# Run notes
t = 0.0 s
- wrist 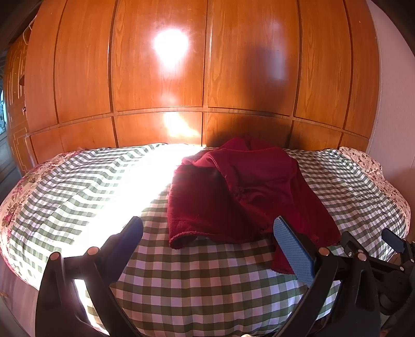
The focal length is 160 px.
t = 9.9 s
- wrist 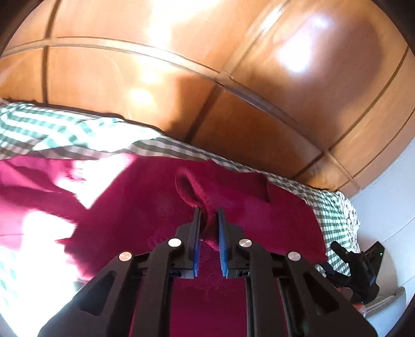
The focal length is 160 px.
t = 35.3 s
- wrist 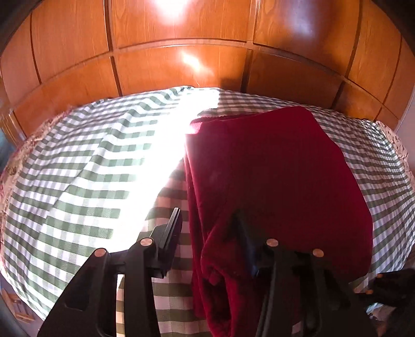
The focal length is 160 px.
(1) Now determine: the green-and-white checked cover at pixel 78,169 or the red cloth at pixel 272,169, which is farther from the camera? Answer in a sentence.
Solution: The green-and-white checked cover is farther.
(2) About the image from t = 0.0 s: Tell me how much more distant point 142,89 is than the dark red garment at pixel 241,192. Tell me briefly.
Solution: 20.5cm, approximately.
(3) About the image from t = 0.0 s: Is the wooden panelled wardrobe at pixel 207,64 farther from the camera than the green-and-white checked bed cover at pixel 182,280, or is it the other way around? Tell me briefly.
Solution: Probably the wooden panelled wardrobe.
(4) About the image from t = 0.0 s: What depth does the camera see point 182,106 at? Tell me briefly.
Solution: 53.6cm or so.
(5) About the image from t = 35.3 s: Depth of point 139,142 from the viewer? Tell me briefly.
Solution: About 25.5cm.
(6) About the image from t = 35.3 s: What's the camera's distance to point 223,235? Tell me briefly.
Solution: About 10.5cm from the camera.
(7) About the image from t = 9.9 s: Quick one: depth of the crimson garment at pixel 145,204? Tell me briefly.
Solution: Roughly 16.5cm from the viewpoint.
